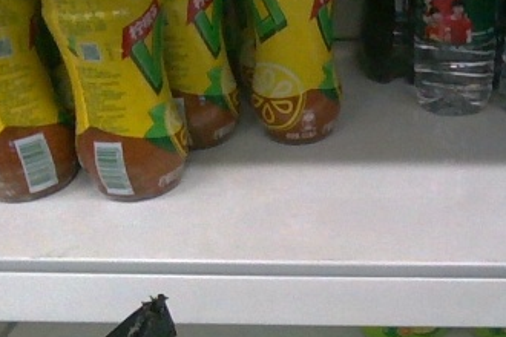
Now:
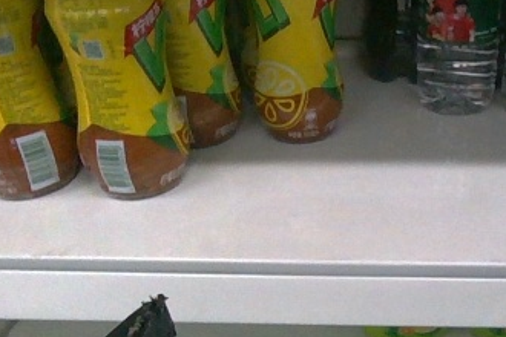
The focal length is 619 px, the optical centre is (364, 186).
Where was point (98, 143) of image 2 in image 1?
[96, 145]
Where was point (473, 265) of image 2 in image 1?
[470, 265]
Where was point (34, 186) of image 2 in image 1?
[32, 188]
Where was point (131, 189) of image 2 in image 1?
[129, 191]
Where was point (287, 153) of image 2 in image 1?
[285, 154]
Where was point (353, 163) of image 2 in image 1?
[351, 164]
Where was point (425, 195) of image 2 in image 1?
[423, 195]
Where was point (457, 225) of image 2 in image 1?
[455, 226]
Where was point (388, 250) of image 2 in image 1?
[386, 250]
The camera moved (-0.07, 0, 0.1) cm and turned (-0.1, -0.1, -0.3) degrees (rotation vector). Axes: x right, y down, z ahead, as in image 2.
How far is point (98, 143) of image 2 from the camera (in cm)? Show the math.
Same point in image 1: (96, 145)
Lens distortion: small
With the camera's turn undone = (96, 145) rotated by (0.1, 0.1, 0.3) degrees = (97, 143)
Parallax in x = 97 − 98 = -1 px, too small to triangulate
Estimated depth ≈ 36.4 cm
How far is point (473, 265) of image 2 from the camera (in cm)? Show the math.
Same point in image 1: (470, 265)
Lens distortion: small
With the camera's turn undone = (470, 265) rotated by (0.1, 0.1, 0.3) degrees = (471, 264)
Parallax in x = 471 − 473 = -2 px, too small to triangulate
Estimated depth ≈ 33.5 cm
